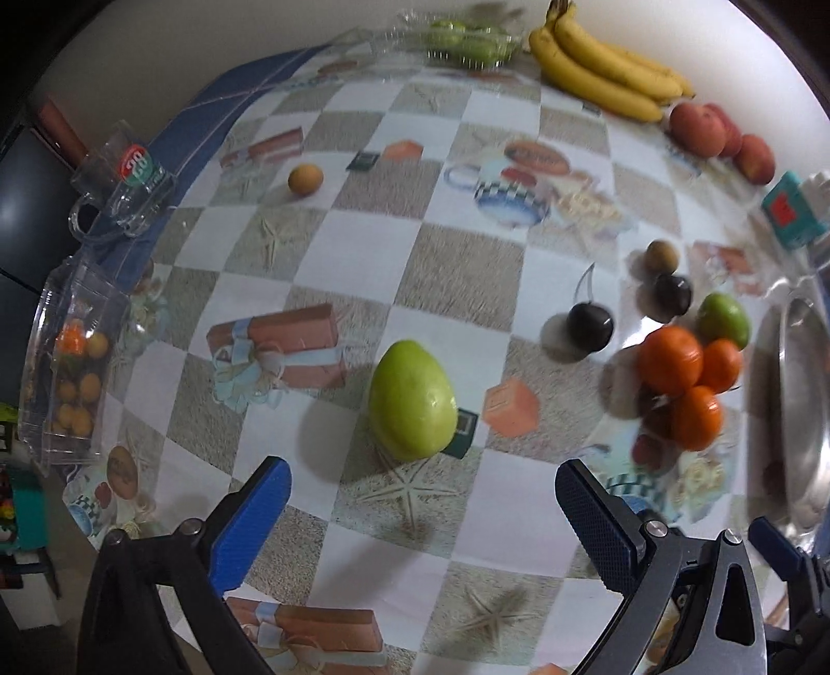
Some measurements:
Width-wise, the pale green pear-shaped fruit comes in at 4 cm.
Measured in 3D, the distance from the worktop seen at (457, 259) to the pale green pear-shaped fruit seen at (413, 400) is 10 cm.
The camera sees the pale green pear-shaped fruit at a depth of 13 cm.
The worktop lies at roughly 18 cm from the camera.
